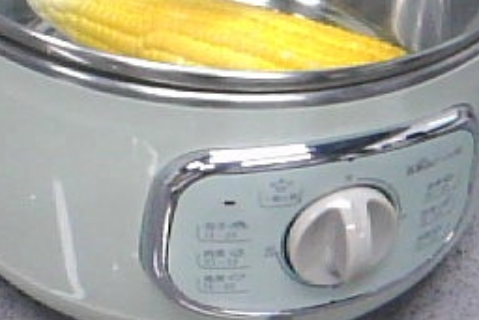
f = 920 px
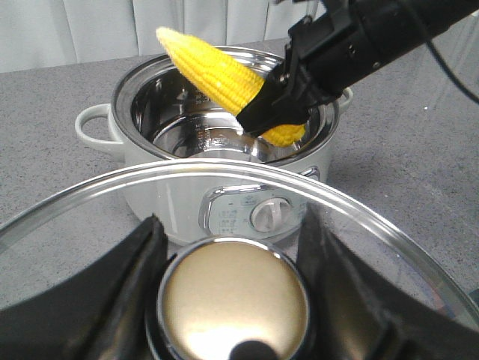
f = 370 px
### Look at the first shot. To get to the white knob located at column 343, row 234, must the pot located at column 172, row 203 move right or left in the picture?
right

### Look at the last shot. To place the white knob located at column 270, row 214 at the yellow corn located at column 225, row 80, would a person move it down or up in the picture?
up

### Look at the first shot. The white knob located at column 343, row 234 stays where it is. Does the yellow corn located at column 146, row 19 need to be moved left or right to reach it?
right

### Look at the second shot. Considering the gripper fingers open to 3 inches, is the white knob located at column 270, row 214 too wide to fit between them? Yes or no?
no

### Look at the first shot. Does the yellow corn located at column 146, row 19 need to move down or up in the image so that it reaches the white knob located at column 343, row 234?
down

